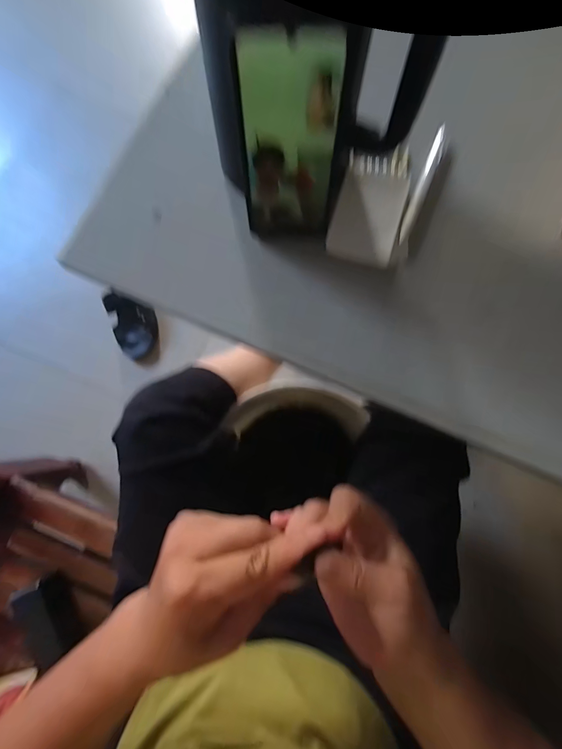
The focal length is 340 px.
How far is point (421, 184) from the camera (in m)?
0.357
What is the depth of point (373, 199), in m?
0.352
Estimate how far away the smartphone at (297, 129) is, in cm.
27.9
